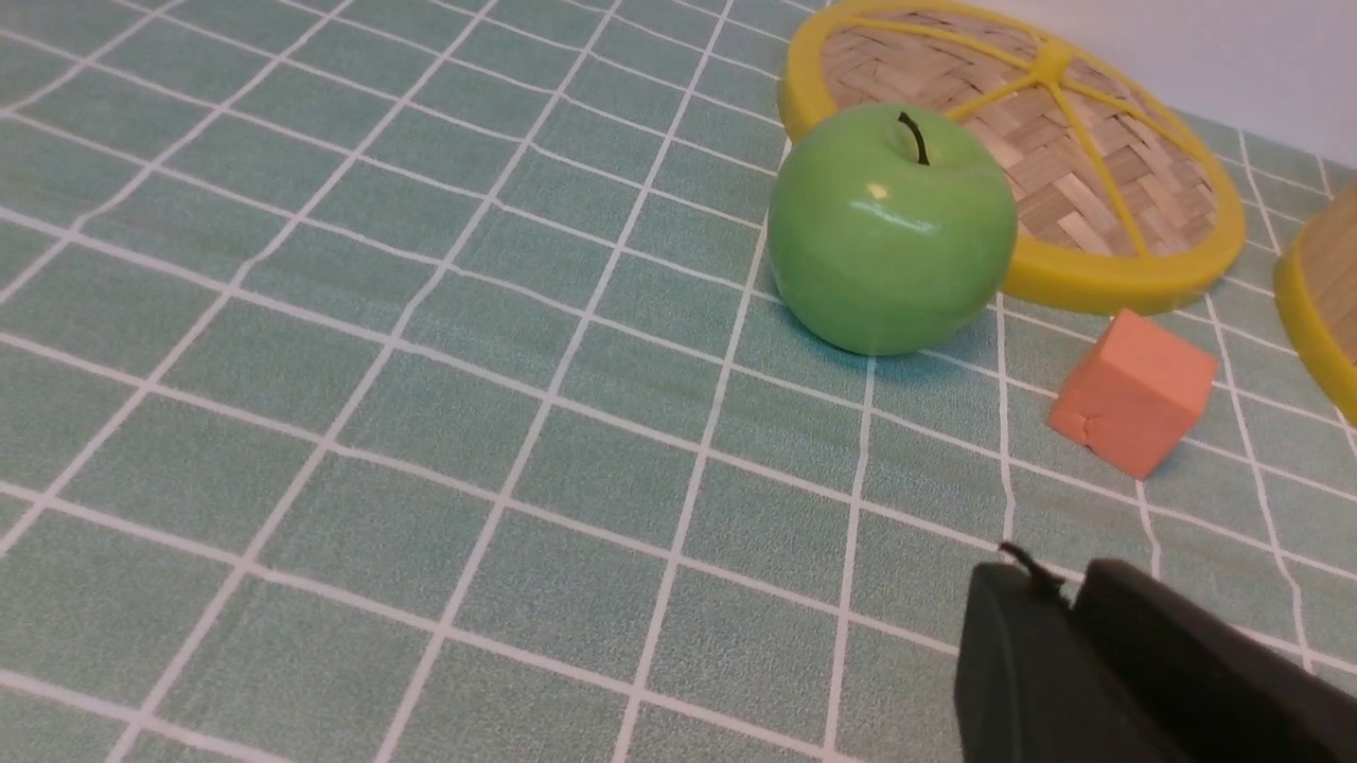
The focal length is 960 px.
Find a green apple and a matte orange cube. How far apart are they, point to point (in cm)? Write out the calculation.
Green apple: at (893, 210), depth ≈ 28.3 cm
Matte orange cube: at (1132, 398), depth ≈ 30.7 cm
Offset across the image ≈ 9.9 cm
Depth offset = 30.7 − 28.3 = 2.4 cm
Straight-line distance = √(offset across the image² + depth offset²) = √(9.9² + 2.4²) = 10.2 cm
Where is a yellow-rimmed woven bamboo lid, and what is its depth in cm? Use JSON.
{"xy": [1124, 189], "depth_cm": 40.4}
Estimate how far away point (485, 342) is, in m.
0.289
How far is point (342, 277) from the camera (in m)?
0.292
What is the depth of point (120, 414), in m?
0.242
